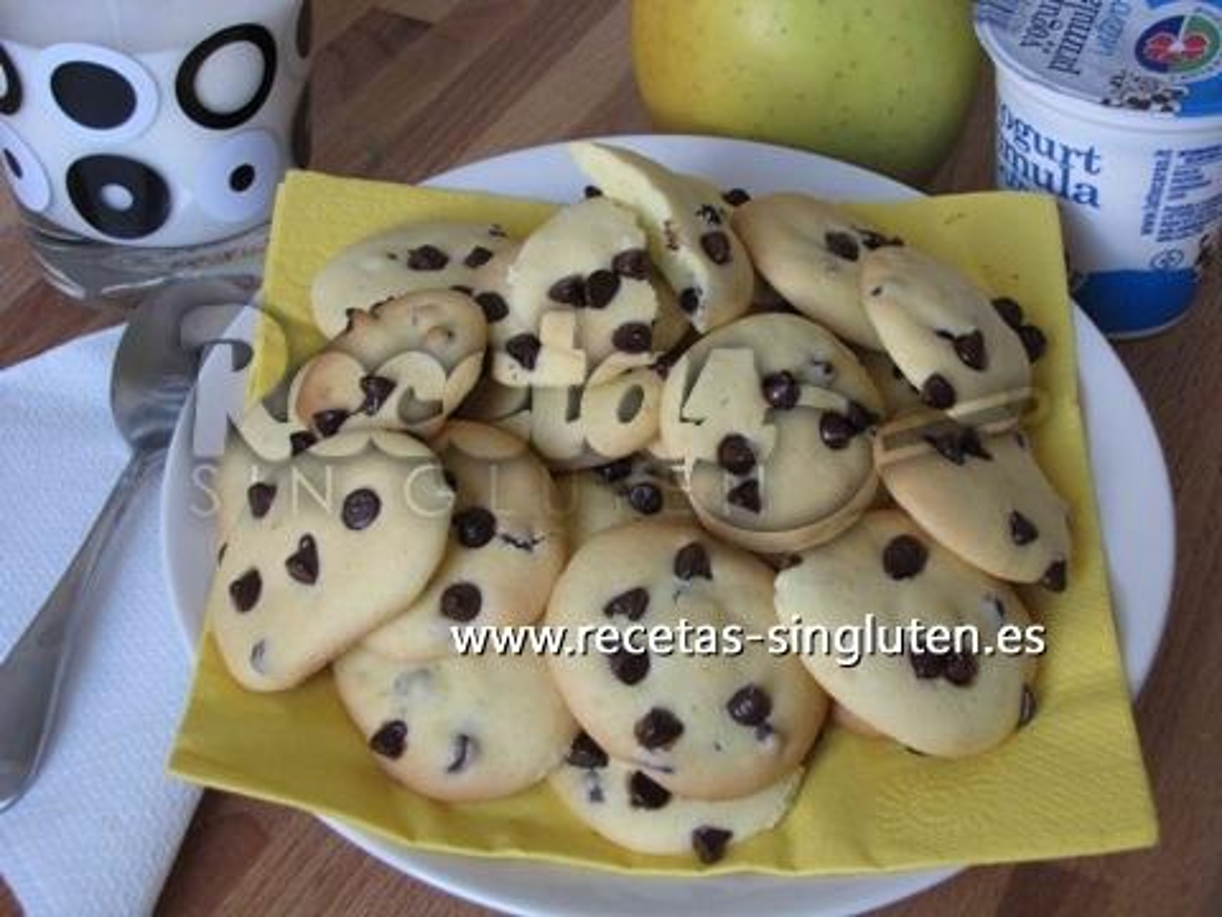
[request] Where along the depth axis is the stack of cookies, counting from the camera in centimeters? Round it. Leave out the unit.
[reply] 43
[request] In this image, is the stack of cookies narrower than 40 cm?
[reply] Yes
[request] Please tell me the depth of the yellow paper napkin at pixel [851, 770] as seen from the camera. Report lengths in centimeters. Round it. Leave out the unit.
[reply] 41
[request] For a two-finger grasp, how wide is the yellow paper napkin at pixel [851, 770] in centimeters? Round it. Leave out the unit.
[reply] 17
